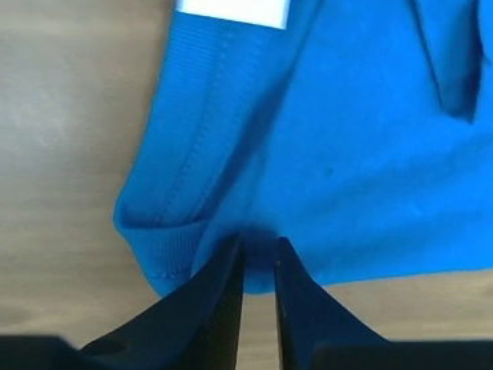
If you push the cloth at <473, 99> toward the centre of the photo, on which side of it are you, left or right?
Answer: right
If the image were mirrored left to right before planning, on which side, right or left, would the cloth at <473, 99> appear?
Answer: left
